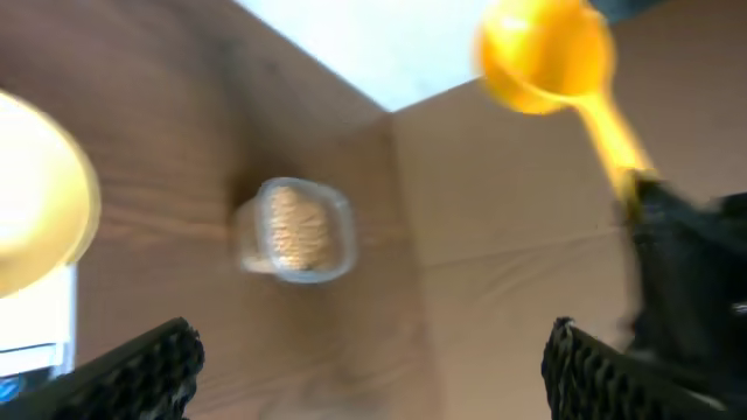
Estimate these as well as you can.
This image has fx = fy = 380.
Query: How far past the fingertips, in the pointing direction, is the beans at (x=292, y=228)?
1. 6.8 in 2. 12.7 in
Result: 2.
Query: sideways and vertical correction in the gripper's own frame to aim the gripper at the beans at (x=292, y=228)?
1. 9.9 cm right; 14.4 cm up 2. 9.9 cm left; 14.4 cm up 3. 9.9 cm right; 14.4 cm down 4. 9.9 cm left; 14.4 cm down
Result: 4.
